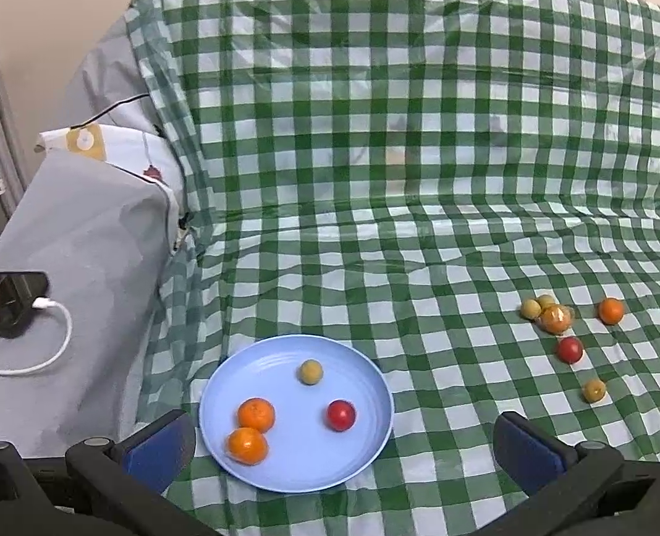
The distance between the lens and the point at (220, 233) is 0.71 meters.
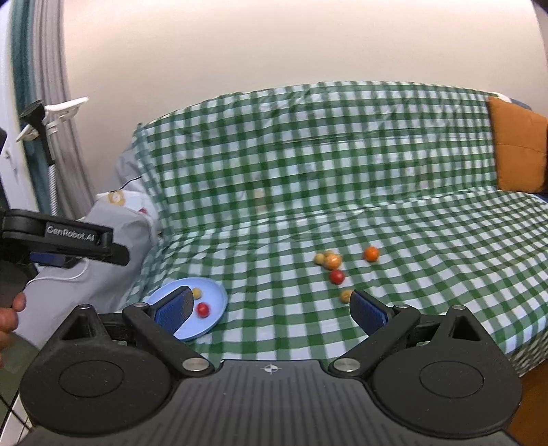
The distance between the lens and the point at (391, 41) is 0.73 meters.
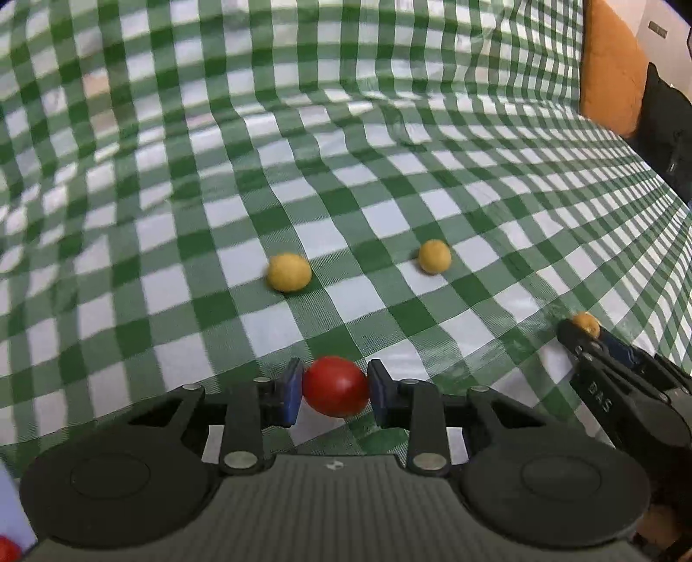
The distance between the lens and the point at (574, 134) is 0.47 meters.
